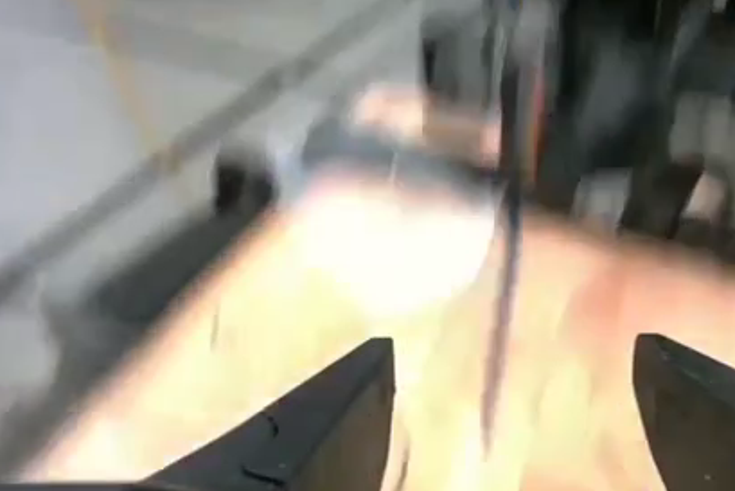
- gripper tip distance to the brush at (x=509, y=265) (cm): 42
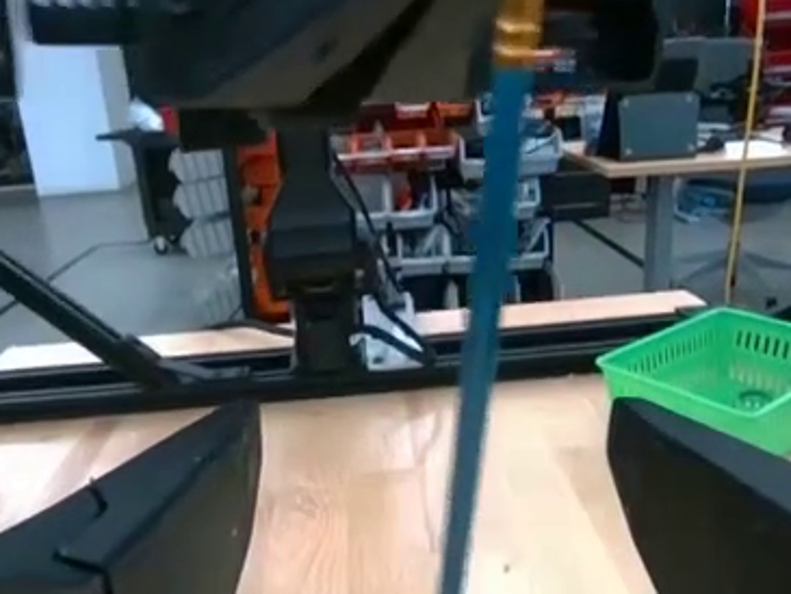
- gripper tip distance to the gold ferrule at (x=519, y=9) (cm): 6
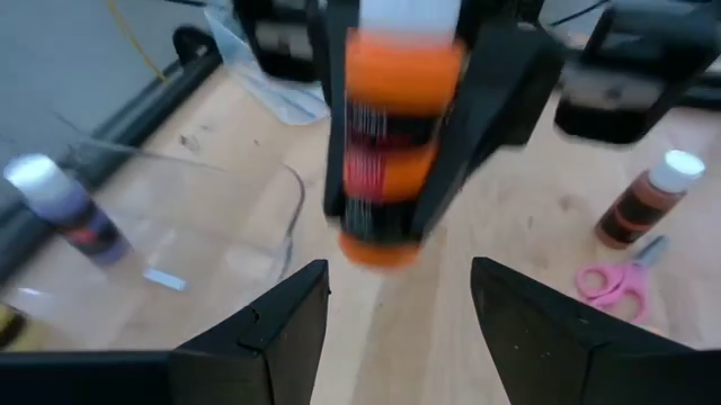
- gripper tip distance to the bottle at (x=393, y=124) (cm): 4
